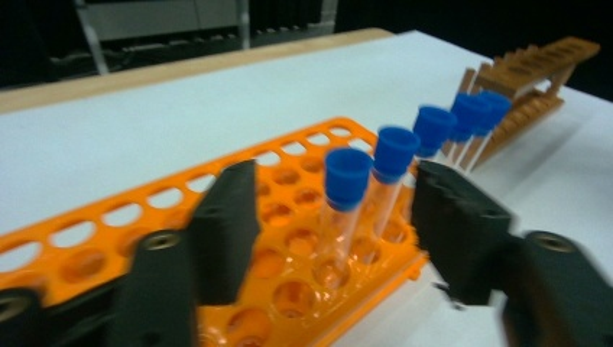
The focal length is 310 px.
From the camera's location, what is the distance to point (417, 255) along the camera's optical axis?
0.167m

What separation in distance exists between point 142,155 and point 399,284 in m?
0.233

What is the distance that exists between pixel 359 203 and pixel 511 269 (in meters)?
0.055

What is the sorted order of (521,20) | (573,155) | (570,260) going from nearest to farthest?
(570,260), (573,155), (521,20)

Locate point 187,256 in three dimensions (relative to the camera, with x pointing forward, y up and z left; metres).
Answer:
(0.065, -0.017, 0.025)

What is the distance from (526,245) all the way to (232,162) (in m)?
0.168

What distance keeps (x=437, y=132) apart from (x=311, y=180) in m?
0.088

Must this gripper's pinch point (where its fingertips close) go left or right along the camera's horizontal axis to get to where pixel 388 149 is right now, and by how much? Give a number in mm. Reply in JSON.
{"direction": "right", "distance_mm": 20}

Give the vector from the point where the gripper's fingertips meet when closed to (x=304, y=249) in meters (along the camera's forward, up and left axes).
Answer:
(0.050, -0.033, 0.011)

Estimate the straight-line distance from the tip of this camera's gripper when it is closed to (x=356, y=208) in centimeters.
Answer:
1.2

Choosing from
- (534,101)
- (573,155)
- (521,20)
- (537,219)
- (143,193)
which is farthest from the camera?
(521,20)

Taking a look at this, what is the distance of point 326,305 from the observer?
13.6cm

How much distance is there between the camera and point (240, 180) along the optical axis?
0.293 ft

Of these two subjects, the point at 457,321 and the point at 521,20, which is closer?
the point at 457,321

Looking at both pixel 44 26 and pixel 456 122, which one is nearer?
pixel 456 122

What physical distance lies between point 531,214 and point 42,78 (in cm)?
177.4

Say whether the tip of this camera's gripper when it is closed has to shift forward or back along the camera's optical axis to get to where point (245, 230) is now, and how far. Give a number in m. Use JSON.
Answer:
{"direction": "back", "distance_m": 0.025}

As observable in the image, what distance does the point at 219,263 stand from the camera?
0.076 metres

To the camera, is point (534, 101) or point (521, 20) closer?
point (534, 101)

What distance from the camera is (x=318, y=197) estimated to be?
0.191 m

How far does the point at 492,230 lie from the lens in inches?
2.71

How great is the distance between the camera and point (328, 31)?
2545mm

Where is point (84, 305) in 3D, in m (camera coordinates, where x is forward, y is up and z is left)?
(0.061, -0.026, 0.044)

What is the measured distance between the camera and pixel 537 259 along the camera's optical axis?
0.061m

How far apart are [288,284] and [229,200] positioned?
0.080 meters

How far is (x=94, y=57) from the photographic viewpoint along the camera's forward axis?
1.406 metres

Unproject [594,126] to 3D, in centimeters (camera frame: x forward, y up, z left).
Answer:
(40.3, 6.1, -37.5)
